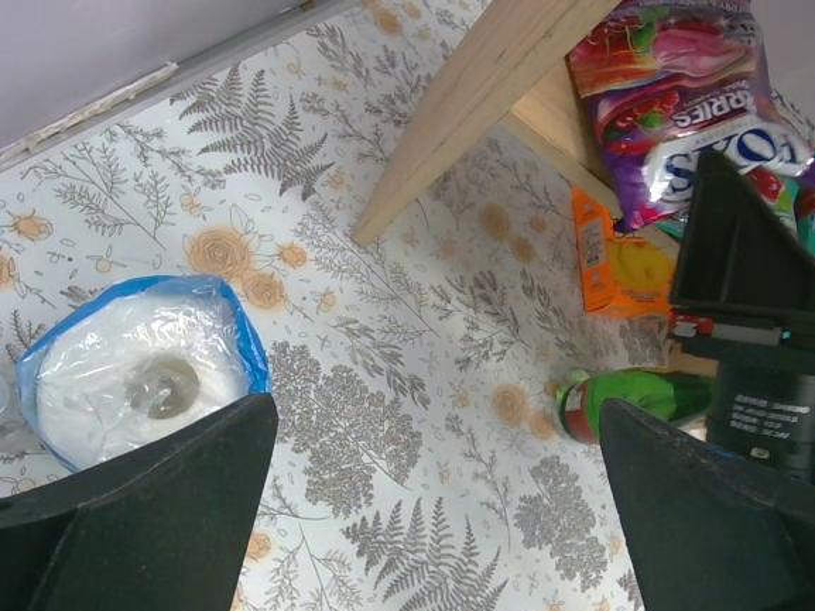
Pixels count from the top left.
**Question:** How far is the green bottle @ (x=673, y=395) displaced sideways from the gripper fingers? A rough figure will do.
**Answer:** Right 19 cm.

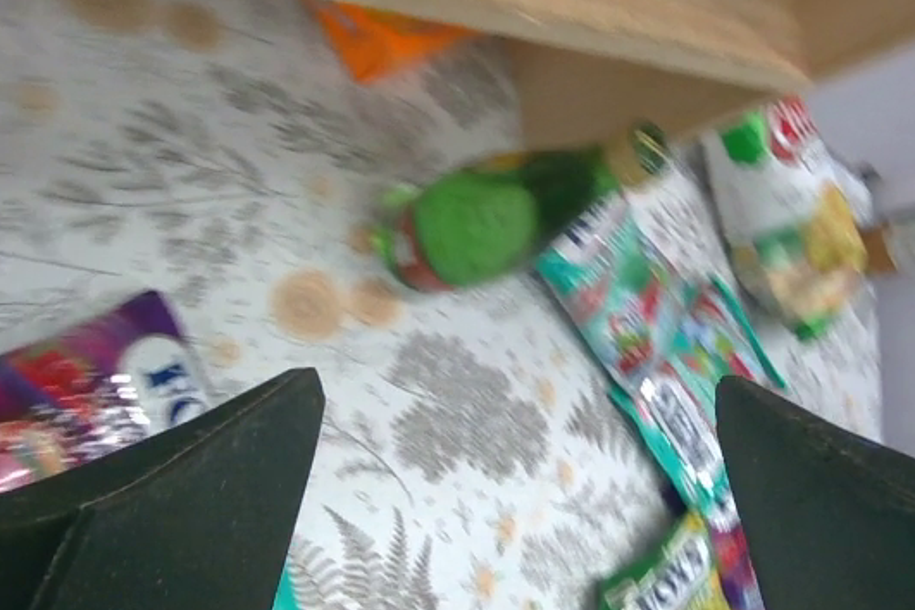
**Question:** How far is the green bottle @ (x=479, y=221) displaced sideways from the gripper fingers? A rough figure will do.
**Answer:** Left 2 cm.

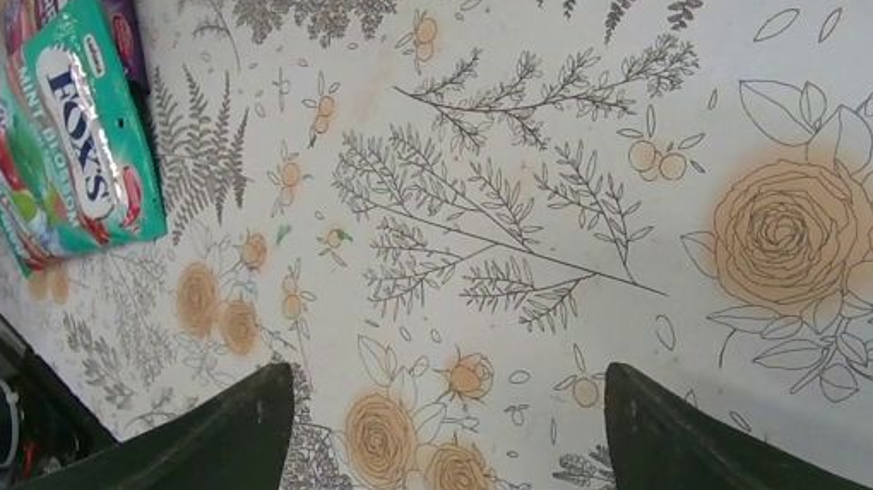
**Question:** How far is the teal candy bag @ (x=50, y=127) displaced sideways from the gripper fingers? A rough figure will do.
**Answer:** Left 24 cm.

